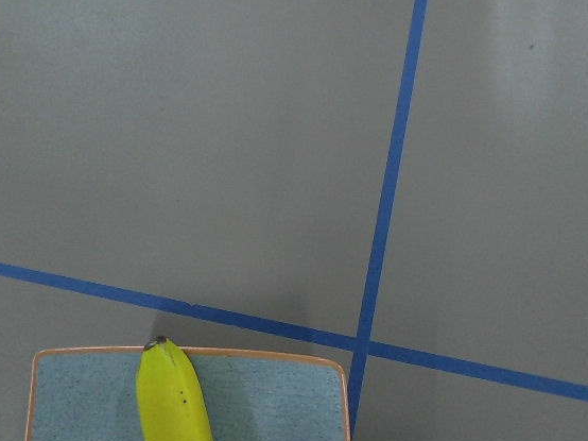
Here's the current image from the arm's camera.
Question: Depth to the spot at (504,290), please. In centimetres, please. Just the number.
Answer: 35.0

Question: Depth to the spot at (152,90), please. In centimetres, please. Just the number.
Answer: 42.6

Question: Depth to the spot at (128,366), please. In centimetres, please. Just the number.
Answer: 32.8

